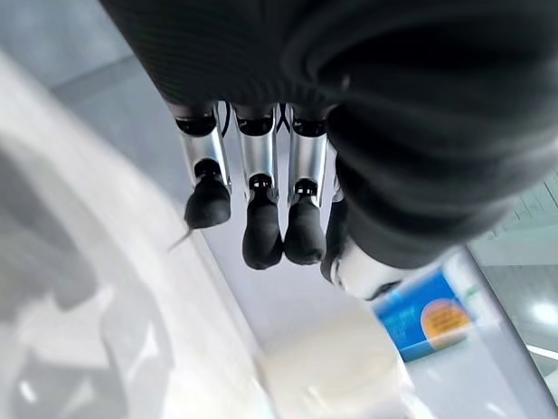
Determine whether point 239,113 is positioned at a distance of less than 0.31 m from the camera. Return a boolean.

True

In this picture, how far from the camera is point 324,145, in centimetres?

Somewhere near 13.5 cm.

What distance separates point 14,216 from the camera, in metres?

0.101 m from the camera.

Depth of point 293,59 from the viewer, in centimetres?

Its depth is about 6.0 cm.

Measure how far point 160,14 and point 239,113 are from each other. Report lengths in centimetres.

Just about 7.0 cm.

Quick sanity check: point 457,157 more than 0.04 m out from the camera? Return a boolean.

True

